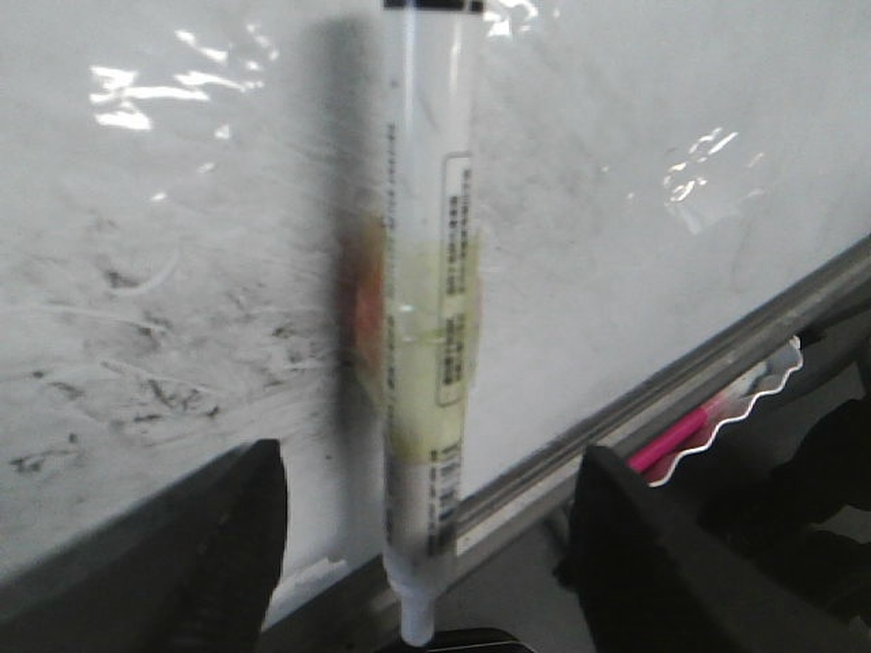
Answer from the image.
In the gripper's camera frame: up or down to point at the white marker located at (433, 34)?
=> Up
What is the depth gap between the gripper fingertips and the white marker located at (433, 34), along the approach direction only? A rough figure will do.
=> 11 millimetres
